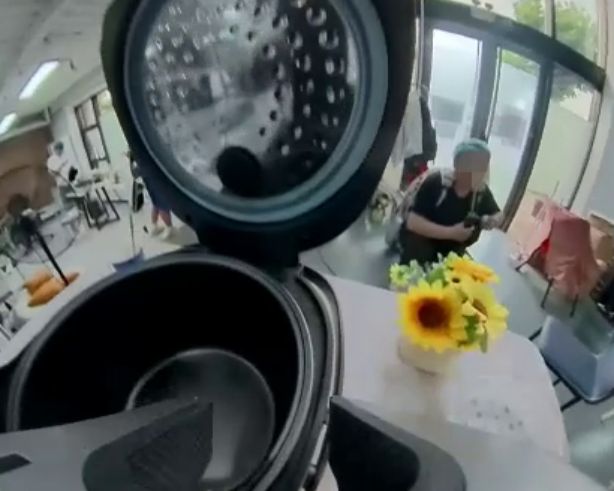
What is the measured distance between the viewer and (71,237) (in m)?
2.853

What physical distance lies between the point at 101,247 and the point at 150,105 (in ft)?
12.694

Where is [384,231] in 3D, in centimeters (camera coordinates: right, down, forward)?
(84.2, -16.8, 249.9)

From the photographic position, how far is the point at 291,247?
0.701ft

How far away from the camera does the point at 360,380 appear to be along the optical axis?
0.300m

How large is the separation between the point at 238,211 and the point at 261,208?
24 mm

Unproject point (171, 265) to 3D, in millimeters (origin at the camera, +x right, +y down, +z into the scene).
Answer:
(-143, 17, 215)

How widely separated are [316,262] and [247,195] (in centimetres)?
174.6

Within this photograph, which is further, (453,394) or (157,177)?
(453,394)

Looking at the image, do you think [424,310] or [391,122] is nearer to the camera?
[391,122]

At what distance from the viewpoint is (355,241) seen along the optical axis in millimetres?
2287

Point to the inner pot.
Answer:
(190,391)

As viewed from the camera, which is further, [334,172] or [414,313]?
[414,313]

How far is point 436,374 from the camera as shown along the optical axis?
1.013ft

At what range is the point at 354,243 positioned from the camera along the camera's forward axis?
2256 millimetres

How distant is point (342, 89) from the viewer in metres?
0.147

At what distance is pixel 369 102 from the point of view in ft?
0.441

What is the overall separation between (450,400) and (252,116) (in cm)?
43.4
